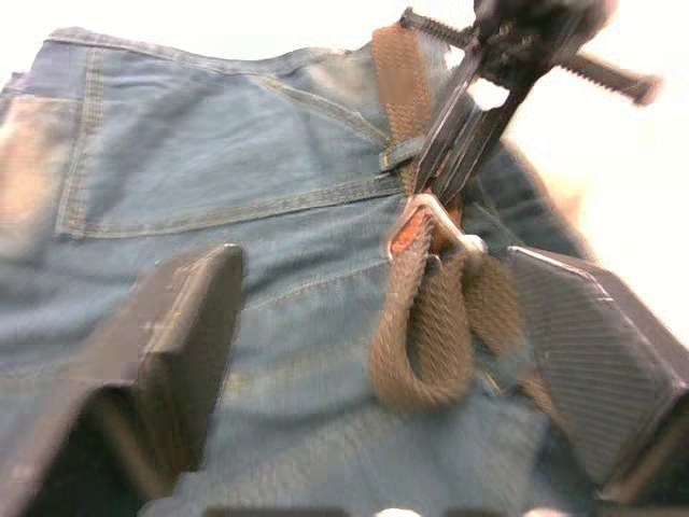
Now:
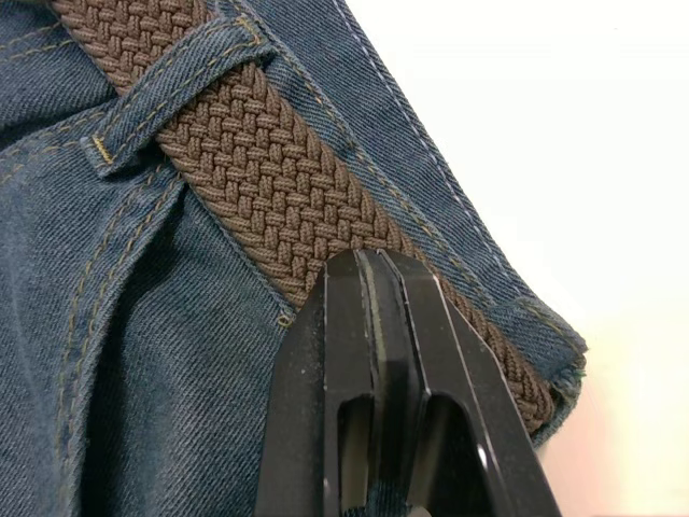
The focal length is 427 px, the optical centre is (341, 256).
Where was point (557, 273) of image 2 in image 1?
out of view
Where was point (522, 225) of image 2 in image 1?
out of view
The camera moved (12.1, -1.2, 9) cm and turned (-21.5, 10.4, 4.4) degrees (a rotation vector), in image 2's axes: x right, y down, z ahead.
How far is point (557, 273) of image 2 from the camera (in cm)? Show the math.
In image 1: out of view, so can't triangulate
Estimated depth: about 11.2 cm
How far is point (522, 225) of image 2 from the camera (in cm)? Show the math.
In image 1: out of view, so can't triangulate
Estimated depth: about 11.5 cm
